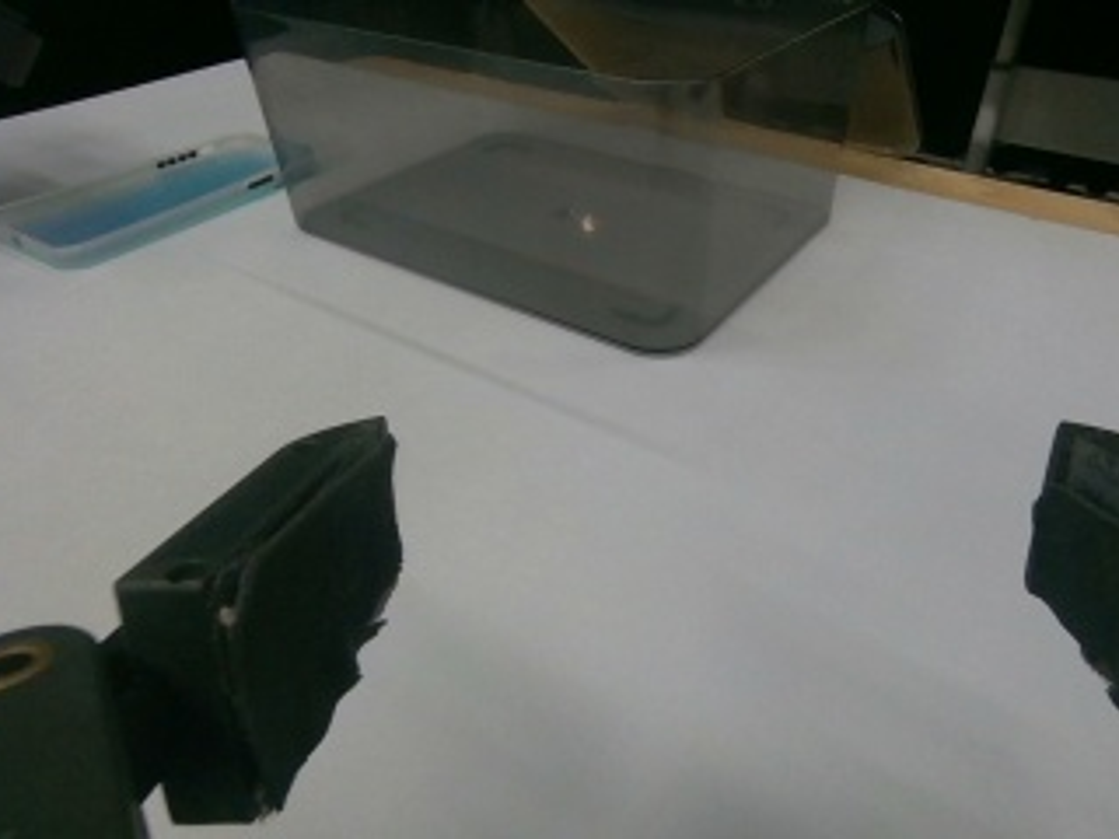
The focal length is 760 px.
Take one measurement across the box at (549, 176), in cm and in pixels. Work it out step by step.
Actual size ≈ 24.6 cm
Opposite edges: (288, 176), (834, 176)
Size in the image = 834 - 288 = 546 px
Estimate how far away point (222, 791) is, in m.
0.063
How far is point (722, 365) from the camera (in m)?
0.280
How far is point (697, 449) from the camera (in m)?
0.245
